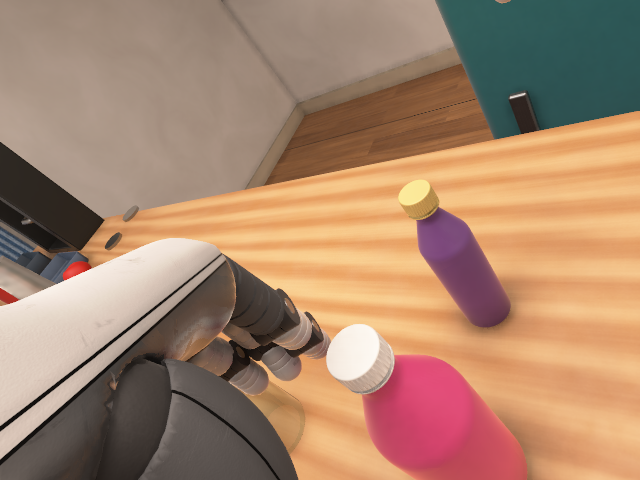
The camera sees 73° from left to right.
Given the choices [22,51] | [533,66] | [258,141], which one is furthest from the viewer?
[258,141]

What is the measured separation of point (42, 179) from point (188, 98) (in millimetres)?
1524

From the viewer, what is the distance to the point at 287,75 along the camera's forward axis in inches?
122.31

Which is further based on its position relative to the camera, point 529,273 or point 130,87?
point 130,87

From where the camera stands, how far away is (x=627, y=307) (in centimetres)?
34.8

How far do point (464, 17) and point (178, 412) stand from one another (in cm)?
68.9

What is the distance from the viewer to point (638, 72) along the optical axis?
1.967ft

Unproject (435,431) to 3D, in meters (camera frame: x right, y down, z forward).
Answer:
(0.063, 0.104, 0.234)

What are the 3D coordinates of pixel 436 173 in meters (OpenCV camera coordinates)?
(0.158, -0.090, 0.585)

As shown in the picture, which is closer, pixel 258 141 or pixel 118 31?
pixel 118 31

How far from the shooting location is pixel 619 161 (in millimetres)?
436

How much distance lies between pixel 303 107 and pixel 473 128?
154.6 cm

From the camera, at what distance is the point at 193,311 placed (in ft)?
0.422

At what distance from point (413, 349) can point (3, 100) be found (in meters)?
2.198

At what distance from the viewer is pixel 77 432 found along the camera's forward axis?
0.253 feet

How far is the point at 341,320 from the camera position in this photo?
0.516m

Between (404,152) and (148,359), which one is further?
(404,152)

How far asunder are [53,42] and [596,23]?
2.299 metres

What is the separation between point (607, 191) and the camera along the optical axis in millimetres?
422

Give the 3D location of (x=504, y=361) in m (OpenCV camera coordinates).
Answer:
(0.162, 0.106, 0.377)

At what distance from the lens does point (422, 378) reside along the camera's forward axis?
0.239m

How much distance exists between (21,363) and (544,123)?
2.626 feet

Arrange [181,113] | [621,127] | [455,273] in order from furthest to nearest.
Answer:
[181,113] → [621,127] → [455,273]
